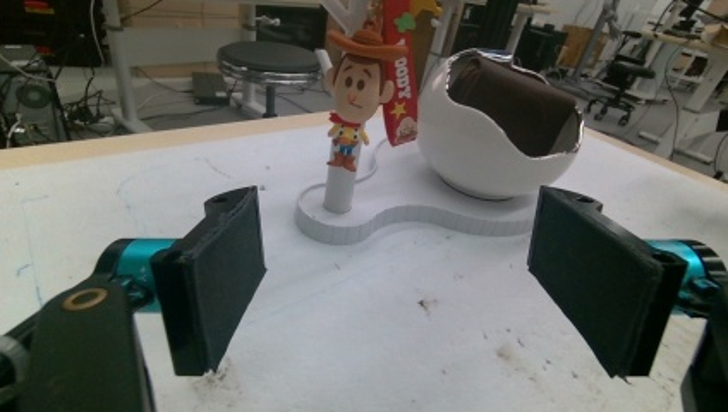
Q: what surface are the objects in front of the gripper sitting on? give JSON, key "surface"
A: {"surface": "white tabletop with some marks and smudges"}
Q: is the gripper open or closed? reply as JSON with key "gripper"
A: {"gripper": "open"}
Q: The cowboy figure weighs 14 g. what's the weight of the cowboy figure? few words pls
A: 14 g
Q: Looking at this photo, what's the depth of the cowboy doll keychain @ (x=354, y=100)? Roughly is fine.
A: Approx. 19 centimetres
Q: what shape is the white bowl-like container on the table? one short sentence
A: It's rounded like a cracked-open eggshell, with a wavy rim.
